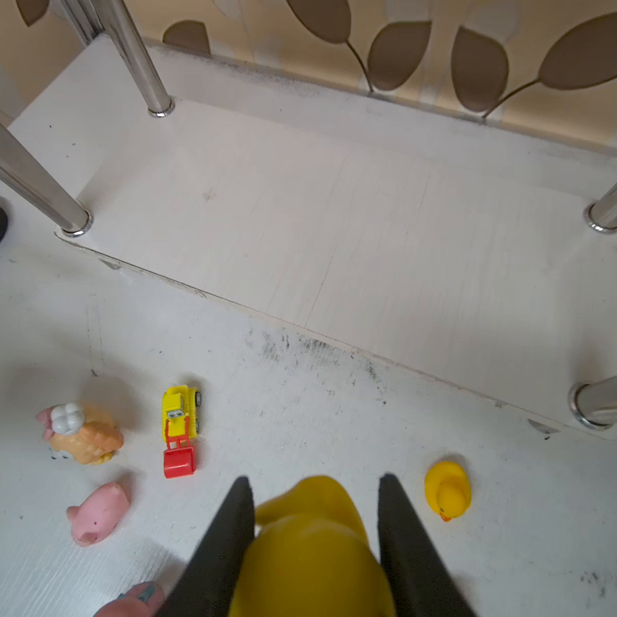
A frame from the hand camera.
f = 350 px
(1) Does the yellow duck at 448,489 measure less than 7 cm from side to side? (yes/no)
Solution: Yes
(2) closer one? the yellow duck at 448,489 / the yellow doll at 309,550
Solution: The yellow doll is nearer the lens.
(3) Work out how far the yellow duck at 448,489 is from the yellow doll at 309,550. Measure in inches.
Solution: That's roughly 9.1 in.
